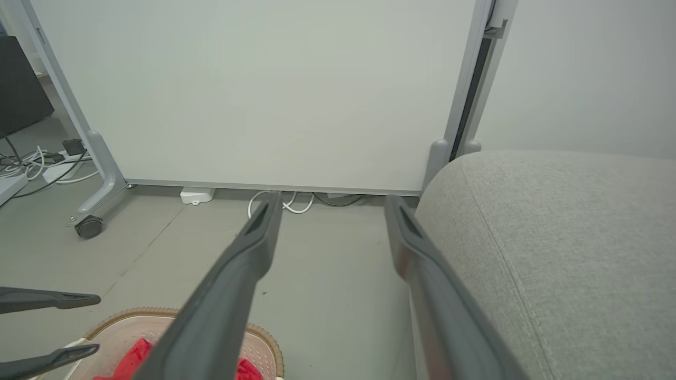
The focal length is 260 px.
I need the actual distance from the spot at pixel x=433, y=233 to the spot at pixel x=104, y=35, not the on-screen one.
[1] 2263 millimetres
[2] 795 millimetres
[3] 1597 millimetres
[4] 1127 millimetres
2
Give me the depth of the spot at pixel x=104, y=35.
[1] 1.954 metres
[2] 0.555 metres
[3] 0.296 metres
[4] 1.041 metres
2
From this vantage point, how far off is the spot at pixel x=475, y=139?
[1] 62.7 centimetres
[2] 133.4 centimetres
1
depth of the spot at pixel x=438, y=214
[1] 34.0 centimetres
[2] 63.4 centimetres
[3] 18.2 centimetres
1
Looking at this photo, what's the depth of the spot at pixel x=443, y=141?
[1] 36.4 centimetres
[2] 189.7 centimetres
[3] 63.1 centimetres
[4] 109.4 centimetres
3
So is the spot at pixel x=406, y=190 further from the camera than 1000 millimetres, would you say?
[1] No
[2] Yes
1
